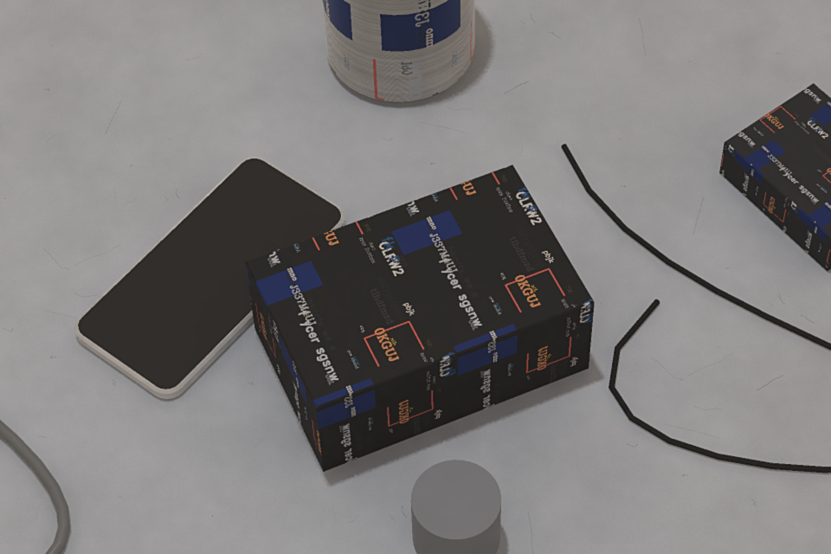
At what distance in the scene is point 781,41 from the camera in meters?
1.28

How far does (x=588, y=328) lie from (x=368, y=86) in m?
0.22

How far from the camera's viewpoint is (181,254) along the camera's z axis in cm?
119.3

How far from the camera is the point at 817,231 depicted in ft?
3.85

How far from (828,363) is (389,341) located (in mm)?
243

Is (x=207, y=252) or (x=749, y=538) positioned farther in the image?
(x=207, y=252)

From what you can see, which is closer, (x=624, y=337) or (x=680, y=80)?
(x=624, y=337)

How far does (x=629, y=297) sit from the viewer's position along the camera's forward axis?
1181mm

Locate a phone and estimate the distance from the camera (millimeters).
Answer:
(202, 278), 1184 millimeters

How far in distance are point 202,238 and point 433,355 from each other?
0.18 metres

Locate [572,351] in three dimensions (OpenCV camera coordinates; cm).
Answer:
(8.3, 3.9, 113.3)

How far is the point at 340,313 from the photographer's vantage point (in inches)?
43.31

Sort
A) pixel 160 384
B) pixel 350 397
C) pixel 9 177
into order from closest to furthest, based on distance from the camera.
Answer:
pixel 350 397
pixel 160 384
pixel 9 177

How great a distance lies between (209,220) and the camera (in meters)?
1.21

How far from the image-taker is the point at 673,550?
3.581ft

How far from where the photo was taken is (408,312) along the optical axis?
3.608 feet

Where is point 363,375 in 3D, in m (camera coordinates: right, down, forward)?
(-0.026, 0.049, 1.079)

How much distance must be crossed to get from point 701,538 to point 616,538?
43 millimetres
